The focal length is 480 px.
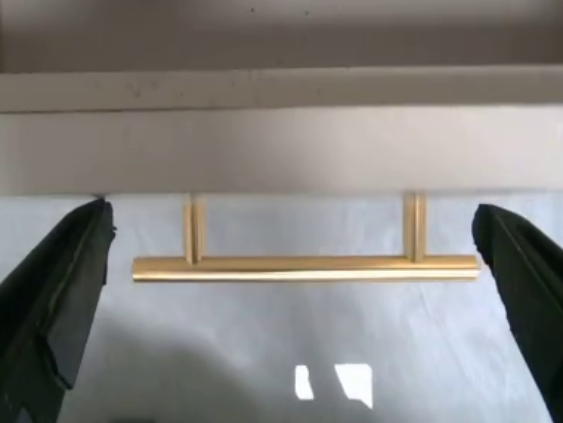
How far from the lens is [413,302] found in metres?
0.68

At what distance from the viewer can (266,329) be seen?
2.213 feet

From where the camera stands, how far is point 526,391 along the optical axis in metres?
0.69

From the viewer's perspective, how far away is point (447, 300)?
68.0 cm

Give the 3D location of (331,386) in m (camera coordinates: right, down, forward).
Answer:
(0.071, 0.250, 0.686)

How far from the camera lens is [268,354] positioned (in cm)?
67.8

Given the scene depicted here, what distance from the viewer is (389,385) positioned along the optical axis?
2.258 feet

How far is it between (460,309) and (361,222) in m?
0.19

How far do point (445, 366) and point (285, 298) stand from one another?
0.25 m

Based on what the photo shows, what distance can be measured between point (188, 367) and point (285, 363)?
138 millimetres

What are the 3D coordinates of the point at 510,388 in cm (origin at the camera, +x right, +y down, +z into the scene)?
(32.4, 25.1, 69.1)

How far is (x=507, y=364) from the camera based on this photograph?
689 millimetres

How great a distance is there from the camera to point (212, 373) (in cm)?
67.7

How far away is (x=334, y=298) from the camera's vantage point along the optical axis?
2.211 feet

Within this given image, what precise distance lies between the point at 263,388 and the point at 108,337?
0.753 ft

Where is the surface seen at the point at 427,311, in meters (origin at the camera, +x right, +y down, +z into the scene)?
(0.203, 0.140, 0.680)

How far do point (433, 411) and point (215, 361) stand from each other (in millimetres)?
321
